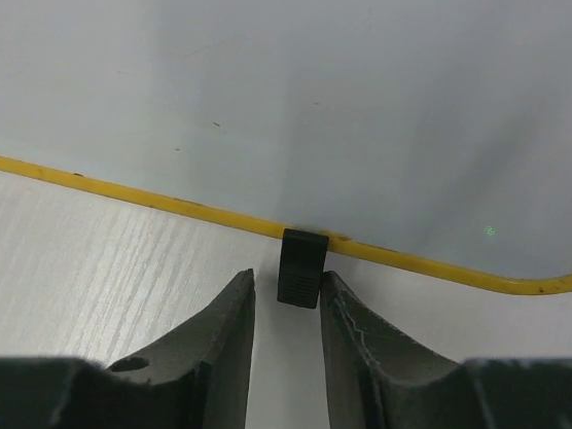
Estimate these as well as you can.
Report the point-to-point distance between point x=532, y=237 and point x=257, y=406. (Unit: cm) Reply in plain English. That's roughly 10.5 centimetres.
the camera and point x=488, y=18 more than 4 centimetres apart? yes
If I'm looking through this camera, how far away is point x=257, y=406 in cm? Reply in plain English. It's roughly 15.4 centimetres from the lens.
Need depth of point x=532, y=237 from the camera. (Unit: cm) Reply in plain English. It's about 11.1 centimetres away.
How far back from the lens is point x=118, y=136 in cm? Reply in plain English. Its depth is about 12.1 centimetres.
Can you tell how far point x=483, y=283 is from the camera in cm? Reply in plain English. Maybe 12.6 centimetres.
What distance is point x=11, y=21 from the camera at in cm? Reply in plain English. It's about 10.6 centimetres away.
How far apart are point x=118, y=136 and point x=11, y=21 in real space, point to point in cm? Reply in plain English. That's roughly 3.5 centimetres.
